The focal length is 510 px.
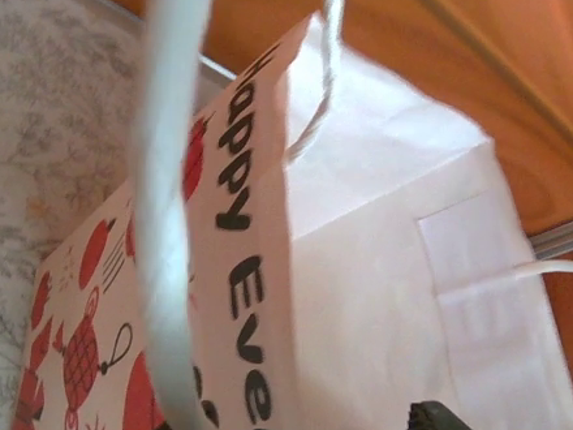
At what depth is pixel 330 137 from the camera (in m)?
0.207

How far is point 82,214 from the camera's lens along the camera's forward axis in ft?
1.228

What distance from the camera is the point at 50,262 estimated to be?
1.028 feet

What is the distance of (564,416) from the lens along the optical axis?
184 mm

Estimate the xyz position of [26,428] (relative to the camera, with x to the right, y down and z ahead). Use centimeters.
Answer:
(-13.0, 10.6, 24.8)

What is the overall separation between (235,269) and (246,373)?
2.7 centimetres

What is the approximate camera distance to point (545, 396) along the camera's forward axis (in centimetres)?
18.8

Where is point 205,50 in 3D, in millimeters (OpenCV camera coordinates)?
(-86, -174, 554)

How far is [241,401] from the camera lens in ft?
0.398

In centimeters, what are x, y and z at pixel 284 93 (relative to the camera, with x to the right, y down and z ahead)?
(0.0, -3.2, 13.8)

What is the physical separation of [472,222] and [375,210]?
0.048 m

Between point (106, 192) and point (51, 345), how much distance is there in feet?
0.553

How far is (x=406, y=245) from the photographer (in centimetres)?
25.1

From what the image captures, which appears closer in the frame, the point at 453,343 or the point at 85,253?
the point at 453,343

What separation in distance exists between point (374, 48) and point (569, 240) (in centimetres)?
51.9

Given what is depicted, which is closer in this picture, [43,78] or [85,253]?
[85,253]

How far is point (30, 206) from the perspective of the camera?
1.156 feet

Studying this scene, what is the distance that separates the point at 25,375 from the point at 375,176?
217 mm

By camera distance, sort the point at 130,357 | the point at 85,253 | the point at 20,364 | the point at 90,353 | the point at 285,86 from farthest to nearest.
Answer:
the point at 20,364 → the point at 85,253 → the point at 90,353 → the point at 130,357 → the point at 285,86

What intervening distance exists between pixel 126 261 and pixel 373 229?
12.6 centimetres

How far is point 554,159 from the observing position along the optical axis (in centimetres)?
70.7

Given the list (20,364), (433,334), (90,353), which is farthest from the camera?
(20,364)
